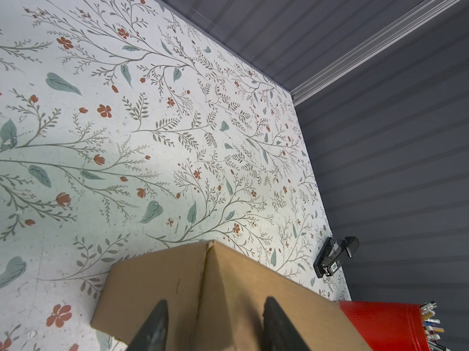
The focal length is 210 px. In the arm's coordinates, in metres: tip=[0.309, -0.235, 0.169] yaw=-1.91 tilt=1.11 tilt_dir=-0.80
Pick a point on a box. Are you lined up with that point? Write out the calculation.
Box: at (215, 287)
Where the gripper would land, going straight down: (214, 309)
Gap right in the picture ≈ -0.008 m
Gap up in the picture ≈ 0.008 m
Picture right, in the arm's axes = (cos(yaw), sin(yaw)) = (cos(-1.91), sin(-1.91)) = (-0.333, -0.943)
Picture up, in the arm's axes = (-sin(yaw), cos(yaw)) = (0.943, -0.333)
Move = gap right × picture right + gap up × picture up = -0.008 × (-0.333, -0.943) + 0.008 × (0.943, -0.333) = (0.010, 0.005) m
Goal = tip + move = (0.309, -0.235) + (0.010, 0.005) = (0.319, -0.230) m
Length of the move = √(0.010² + 0.005²) = 0.011 m
Lined up (within 0.02 m)? 0.011 < 0.02, so yes
